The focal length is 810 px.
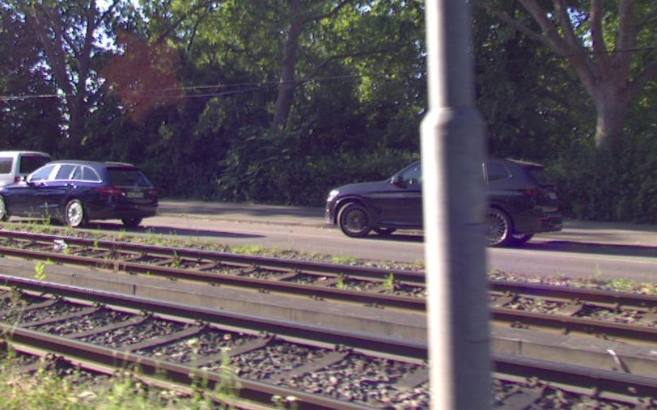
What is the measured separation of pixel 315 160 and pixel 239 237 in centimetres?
820

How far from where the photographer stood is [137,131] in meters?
30.1

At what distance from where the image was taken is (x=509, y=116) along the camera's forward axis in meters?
22.3

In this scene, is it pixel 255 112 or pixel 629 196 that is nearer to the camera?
pixel 629 196

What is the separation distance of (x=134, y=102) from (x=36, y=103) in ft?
20.1

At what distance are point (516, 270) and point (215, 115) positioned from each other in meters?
15.7

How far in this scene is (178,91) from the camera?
28793mm

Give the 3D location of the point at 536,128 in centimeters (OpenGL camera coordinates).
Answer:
(553, 203, -2241)

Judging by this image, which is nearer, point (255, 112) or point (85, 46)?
point (255, 112)

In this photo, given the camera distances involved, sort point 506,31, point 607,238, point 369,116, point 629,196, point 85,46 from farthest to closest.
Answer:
point 85,46
point 369,116
point 506,31
point 629,196
point 607,238

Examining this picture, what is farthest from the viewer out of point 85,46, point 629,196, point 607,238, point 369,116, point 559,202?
point 85,46

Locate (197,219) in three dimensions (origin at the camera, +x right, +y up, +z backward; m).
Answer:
(-2.71, -0.29, -16.40)

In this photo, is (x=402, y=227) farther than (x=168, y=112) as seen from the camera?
No

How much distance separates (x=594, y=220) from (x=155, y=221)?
1065cm

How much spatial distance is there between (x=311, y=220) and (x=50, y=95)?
604 inches

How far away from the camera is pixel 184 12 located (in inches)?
1543

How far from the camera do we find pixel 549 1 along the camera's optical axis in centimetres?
2302

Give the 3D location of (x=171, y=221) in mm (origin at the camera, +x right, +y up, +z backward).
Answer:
(-3171, -319, -15987)

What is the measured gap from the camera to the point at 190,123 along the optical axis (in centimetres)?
2833

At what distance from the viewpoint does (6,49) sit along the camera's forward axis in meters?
32.5

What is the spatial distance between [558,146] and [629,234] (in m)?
7.69

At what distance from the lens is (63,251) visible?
12473 mm

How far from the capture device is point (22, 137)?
32.6m
